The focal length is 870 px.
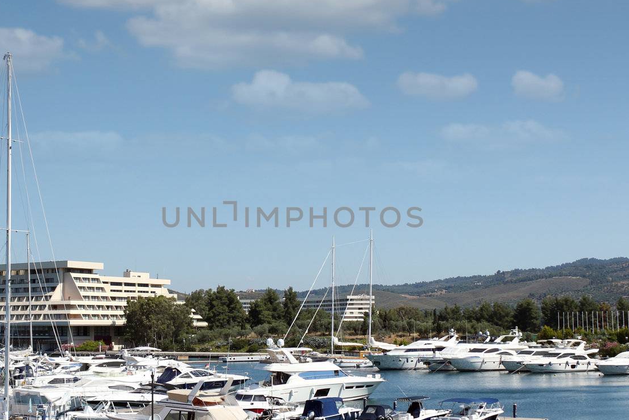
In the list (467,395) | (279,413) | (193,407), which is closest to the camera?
(193,407)

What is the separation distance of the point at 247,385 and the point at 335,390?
922cm

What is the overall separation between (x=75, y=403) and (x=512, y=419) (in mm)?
26528

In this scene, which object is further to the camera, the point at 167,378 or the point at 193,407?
the point at 167,378

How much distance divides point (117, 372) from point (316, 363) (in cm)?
2114

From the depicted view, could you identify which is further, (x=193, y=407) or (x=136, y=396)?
(x=136, y=396)

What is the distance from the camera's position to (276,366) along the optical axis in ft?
203

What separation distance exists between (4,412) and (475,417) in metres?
26.4

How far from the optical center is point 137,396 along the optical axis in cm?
5812

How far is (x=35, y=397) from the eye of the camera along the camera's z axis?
157ft

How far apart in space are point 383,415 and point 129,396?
58.5ft

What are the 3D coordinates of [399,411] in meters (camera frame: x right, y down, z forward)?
(5.35, 12.74, 54.69)

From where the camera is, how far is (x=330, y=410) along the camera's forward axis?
54.5 metres

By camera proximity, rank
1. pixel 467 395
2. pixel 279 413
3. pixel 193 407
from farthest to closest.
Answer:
1. pixel 467 395
2. pixel 279 413
3. pixel 193 407

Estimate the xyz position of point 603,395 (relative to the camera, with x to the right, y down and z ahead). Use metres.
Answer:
(24.91, 16.01, 75.32)

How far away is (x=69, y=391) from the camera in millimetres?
51146

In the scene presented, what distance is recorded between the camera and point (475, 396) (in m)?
73.0

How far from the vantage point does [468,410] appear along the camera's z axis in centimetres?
5221

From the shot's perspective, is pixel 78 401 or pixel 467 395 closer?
pixel 78 401

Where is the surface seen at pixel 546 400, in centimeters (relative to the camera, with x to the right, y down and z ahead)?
(1897, 1558, 7122)

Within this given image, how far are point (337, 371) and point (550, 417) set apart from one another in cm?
1542

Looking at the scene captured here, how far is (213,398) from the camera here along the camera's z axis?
150ft

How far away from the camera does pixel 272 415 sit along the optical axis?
54500 mm
